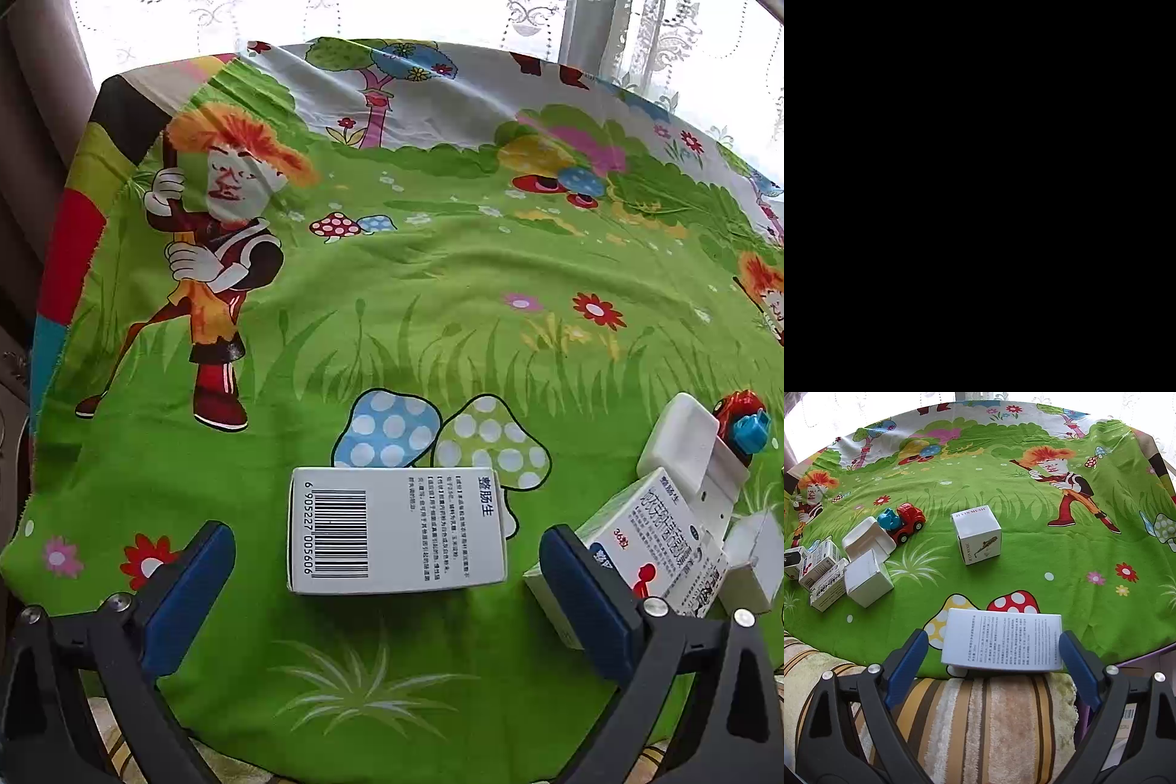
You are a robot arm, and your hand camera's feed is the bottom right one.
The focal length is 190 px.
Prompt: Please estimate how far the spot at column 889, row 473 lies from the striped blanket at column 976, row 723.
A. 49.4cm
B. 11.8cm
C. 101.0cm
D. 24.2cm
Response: A

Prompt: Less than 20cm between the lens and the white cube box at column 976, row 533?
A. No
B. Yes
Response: B

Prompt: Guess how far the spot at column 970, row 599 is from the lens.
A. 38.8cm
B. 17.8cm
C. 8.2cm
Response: B

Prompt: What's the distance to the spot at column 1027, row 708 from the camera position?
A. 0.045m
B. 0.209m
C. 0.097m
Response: C

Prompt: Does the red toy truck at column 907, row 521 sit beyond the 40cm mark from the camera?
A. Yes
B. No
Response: B

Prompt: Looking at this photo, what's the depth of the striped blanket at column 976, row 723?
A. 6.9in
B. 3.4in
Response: B

